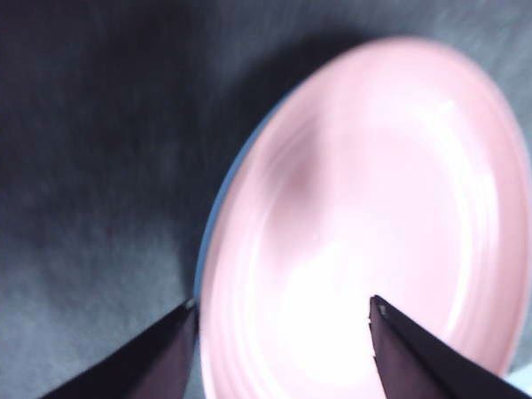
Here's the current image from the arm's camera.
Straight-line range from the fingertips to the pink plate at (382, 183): 3.7 inches.
